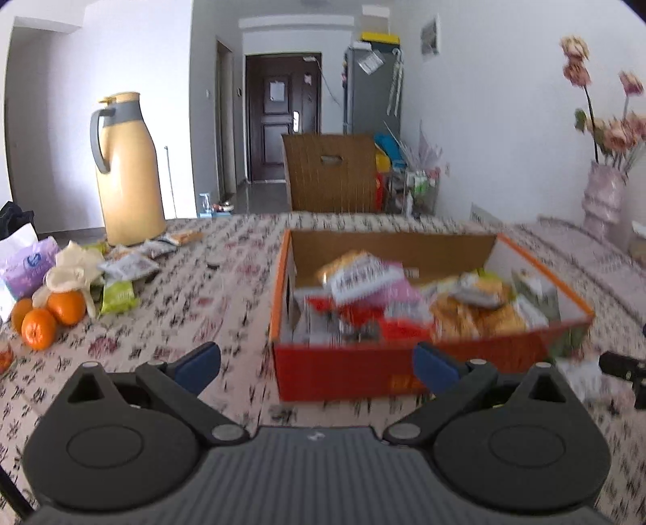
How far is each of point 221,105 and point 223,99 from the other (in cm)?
7.6

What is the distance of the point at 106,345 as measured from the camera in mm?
270

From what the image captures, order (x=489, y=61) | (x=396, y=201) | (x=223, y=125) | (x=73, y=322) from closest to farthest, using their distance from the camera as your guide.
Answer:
(x=73, y=322)
(x=489, y=61)
(x=396, y=201)
(x=223, y=125)

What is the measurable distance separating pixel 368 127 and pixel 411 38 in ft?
3.435

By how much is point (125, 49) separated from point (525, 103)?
3.119 m

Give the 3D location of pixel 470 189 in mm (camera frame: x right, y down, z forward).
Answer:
(866, -456, 1514)

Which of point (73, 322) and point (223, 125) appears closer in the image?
point (73, 322)

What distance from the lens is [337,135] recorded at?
1.135 meters

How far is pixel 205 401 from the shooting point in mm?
225

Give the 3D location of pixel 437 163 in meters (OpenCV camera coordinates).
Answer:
(0.856, -0.761, 1.940)

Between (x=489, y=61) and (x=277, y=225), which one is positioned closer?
(x=277, y=225)

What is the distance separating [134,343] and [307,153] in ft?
3.253

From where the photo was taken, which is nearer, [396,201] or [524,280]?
[524,280]

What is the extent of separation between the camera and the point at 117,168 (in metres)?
0.450

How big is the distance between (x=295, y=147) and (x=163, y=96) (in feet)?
6.400

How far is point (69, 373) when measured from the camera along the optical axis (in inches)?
8.78

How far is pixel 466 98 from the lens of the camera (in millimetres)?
1410

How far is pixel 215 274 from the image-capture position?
42.1cm

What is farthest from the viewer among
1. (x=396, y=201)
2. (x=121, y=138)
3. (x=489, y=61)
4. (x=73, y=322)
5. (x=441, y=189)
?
(x=396, y=201)

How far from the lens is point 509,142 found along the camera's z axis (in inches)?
43.03

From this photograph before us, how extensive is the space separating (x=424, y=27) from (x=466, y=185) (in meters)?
1.465

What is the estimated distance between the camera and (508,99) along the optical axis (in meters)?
1.024

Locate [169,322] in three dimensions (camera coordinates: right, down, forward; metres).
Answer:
(-0.173, 0.061, 0.318)
